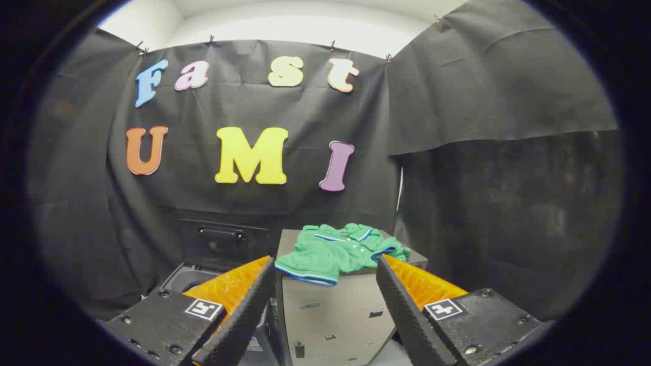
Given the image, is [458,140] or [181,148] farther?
[181,148]

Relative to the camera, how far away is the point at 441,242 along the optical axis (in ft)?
2.417

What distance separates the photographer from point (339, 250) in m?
0.452

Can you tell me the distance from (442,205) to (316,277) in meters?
0.678

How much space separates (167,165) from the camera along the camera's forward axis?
820mm

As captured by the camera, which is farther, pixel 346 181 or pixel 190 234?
pixel 346 181

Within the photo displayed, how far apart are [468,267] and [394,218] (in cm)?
53.7

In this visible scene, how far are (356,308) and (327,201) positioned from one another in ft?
2.312

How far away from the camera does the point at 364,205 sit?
1.058m

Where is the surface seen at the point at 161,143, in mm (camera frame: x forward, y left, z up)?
(803, 901, 245)

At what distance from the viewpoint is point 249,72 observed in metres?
0.895

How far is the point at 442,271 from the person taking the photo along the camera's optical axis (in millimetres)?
694

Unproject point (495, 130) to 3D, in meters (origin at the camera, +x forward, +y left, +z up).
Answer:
(0.488, -0.597, 0.211)

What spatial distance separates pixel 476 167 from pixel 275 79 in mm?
1084

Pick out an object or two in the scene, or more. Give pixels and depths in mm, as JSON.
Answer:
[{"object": "grey cabinet", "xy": [333, 321], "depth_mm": 372}, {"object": "green shirt", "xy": [339, 251], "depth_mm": 449}]

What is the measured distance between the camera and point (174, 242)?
853 millimetres

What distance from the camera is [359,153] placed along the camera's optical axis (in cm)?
106.2

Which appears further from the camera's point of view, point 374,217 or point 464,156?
point 374,217
